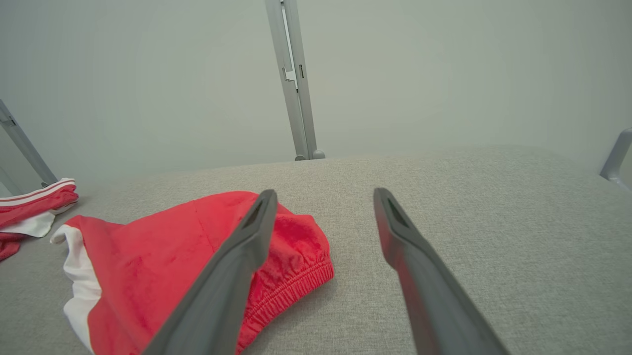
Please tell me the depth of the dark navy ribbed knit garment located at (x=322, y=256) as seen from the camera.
This photo doesn't show any dark navy ribbed knit garment.
